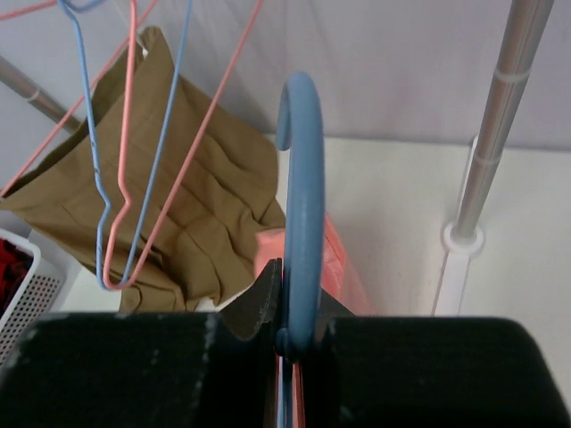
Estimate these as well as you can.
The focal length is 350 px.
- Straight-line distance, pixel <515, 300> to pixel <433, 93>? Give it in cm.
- It comes to 32.4 cm.
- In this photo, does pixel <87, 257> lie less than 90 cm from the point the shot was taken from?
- Yes.
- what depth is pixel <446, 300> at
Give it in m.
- 0.507 m from the camera.
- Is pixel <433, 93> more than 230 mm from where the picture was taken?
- Yes.
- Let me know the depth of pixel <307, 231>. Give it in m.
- Roughly 0.071 m.
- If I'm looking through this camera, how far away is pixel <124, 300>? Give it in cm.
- Pixel <124, 300> sits about 65.3 cm away.
